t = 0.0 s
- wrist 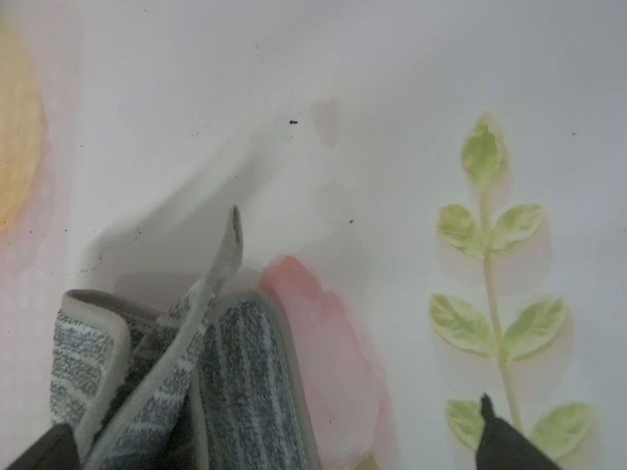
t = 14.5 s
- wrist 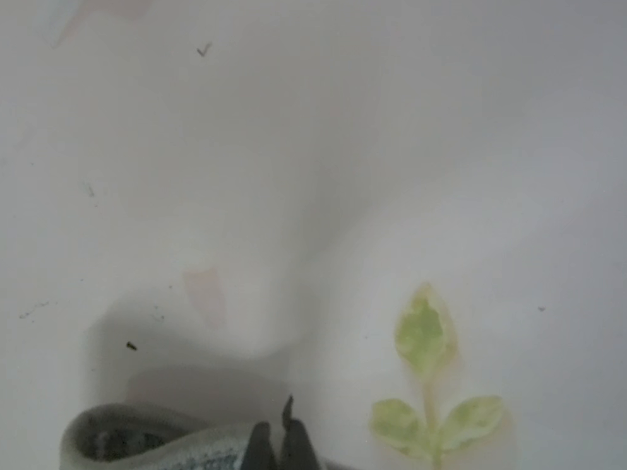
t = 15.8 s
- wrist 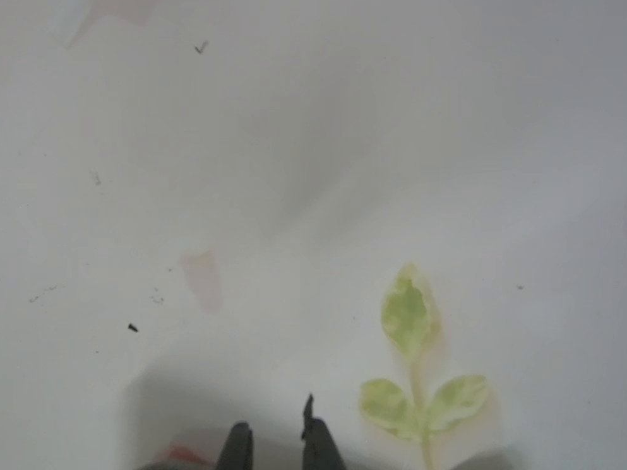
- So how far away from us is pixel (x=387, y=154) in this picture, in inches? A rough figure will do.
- 5 inches
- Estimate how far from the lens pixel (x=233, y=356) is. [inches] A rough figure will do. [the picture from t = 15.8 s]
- 6 inches
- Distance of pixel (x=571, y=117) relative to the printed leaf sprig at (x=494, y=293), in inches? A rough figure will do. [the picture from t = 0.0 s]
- 3 inches
